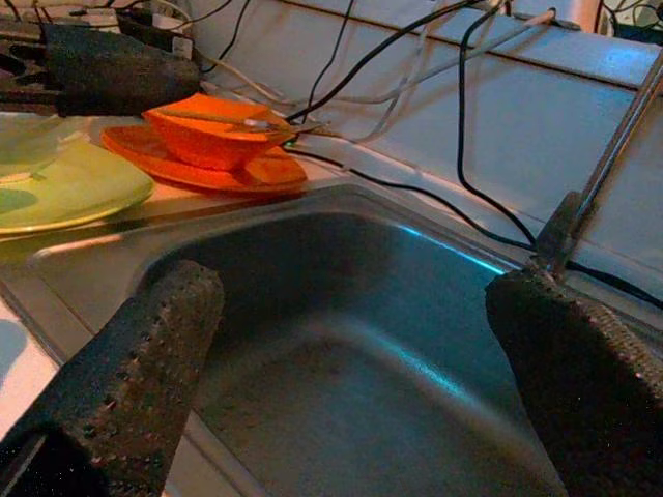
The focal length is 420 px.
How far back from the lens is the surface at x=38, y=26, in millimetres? Approximately 145 mm.
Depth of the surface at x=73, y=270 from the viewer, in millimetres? The depth is 251 mm.
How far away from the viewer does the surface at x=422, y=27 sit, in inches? Its depth is about 19.0 in.
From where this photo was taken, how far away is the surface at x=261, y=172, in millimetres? Maybe 478 mm.
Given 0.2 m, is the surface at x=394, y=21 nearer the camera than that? No
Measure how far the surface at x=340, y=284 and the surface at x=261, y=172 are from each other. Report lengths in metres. Roughly 0.161 m in a straight line.
